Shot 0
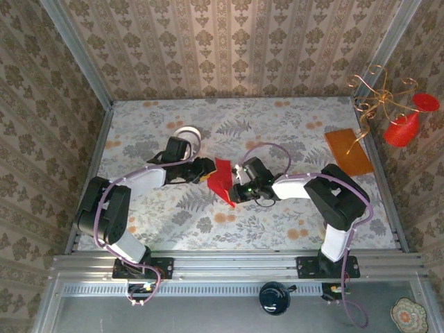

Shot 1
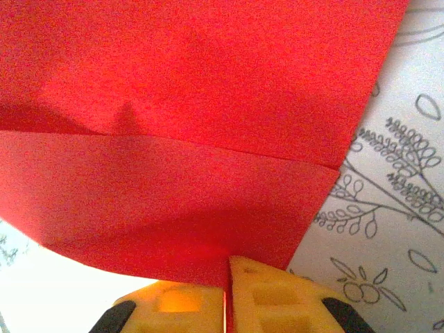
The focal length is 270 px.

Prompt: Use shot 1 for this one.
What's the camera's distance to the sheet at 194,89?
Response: I'd say 8.8 centimeters.

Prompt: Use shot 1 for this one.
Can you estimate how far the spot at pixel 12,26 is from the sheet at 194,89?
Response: Looks like 6.6 centimeters.

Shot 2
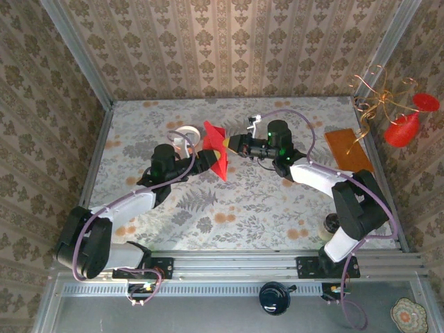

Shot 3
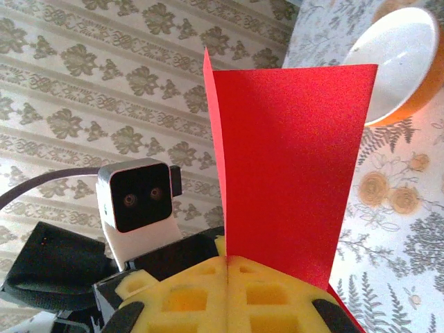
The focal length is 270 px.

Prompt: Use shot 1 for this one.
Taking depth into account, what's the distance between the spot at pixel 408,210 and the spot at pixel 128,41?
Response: roughly 9.8 centimeters

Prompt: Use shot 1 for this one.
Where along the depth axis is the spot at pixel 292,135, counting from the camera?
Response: Maybe 8.0 centimeters.

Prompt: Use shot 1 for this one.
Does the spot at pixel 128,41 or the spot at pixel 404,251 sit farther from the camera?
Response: The more distant is the spot at pixel 128,41.

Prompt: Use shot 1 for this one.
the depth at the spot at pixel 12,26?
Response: It's roughly 9.0 centimeters from the lens.

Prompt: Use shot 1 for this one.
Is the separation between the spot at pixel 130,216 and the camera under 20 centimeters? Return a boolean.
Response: true

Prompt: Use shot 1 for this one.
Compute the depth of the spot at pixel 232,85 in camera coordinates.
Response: Roughly 8.4 centimeters from the viewpoint.

